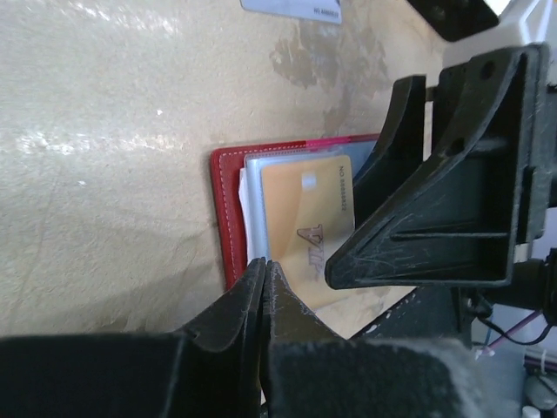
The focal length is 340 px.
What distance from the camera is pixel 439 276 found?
15.4 cm

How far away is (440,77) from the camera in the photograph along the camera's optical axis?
183 mm

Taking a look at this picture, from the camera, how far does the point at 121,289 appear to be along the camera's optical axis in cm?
13.0

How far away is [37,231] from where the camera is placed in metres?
0.110

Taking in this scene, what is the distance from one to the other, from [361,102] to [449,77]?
0.237 feet

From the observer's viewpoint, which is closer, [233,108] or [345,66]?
[233,108]

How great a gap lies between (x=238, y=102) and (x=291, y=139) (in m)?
0.040

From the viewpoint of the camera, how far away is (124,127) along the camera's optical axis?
0.421ft

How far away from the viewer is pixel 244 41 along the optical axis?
16.7 centimetres

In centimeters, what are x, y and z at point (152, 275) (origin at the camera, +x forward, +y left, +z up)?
(13.8, 5.4, -2.6)

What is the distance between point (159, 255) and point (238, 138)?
2.63 inches

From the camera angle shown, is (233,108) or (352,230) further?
(352,230)

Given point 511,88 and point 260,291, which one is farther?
point 511,88

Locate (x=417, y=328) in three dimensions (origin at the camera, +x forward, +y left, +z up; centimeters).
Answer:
(31.2, -12.3, -10.8)

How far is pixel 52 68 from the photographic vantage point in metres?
0.112

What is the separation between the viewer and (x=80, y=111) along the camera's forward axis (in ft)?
0.387

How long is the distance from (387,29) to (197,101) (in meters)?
0.192

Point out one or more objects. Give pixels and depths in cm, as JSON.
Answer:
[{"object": "tan-gold credit card", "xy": [305, 222], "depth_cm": 18.0}]
